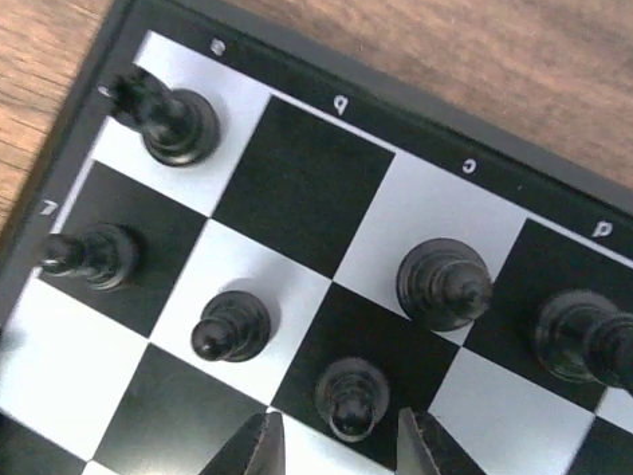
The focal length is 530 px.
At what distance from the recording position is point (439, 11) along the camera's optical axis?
13.4 cm

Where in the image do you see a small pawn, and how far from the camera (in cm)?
(350, 397), 9.4 cm

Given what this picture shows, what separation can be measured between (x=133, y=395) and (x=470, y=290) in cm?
8.3

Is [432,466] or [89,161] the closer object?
[432,466]

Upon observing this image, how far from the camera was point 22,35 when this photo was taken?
0.481 ft

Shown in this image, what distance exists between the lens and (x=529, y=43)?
0.131 metres

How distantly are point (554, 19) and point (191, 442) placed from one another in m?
0.135

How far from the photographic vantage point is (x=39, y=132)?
14.5 cm

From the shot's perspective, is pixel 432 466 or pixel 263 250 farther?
pixel 263 250

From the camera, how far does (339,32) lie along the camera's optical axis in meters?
0.137

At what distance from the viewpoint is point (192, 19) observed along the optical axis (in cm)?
12.4

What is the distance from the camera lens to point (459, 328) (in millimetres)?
112

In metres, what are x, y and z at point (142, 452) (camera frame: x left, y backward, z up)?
(0.040, -0.119, -0.050)

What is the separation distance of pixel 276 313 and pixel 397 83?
0.190 ft

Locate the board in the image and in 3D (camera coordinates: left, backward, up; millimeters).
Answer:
[295, 180], at (5, -119, 13)

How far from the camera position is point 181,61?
12.3 centimetres

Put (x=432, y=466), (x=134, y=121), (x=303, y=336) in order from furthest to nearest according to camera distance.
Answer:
(x=303, y=336), (x=134, y=121), (x=432, y=466)

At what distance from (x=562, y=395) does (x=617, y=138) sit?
0.065m

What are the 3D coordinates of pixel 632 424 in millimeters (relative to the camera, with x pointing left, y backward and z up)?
(-67, -107, -40)
